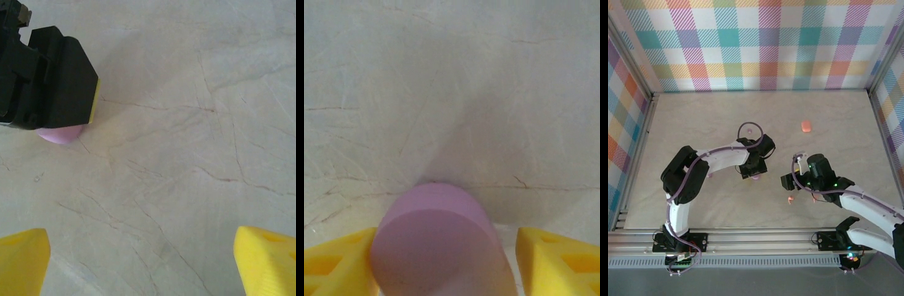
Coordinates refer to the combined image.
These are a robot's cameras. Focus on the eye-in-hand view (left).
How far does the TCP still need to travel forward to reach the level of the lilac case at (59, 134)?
Something like 0.116 meters.

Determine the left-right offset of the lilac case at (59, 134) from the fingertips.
Something like 0.067 meters left.

